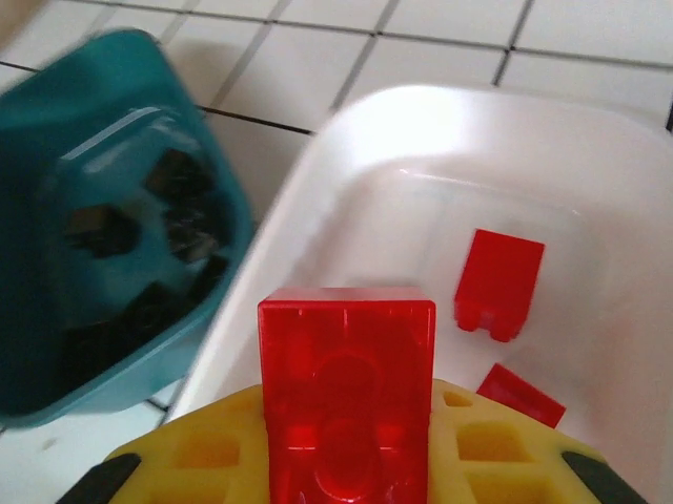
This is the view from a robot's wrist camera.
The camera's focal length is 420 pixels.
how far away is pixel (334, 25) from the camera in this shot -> 33.2 cm
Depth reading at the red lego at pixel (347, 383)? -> 6.6 cm
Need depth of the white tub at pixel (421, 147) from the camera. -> 22.9 cm
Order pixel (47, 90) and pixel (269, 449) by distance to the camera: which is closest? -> pixel (269, 449)
